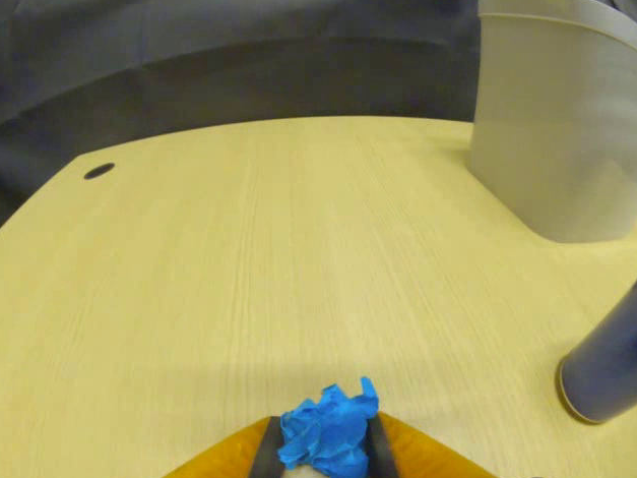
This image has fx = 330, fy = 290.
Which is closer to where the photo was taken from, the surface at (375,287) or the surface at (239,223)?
The surface at (375,287).
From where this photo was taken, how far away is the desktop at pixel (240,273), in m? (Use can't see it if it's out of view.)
Approx. 0.238 m.
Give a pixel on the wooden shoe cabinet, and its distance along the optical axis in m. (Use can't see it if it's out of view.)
can't see it
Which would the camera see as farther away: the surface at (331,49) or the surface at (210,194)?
The surface at (331,49).
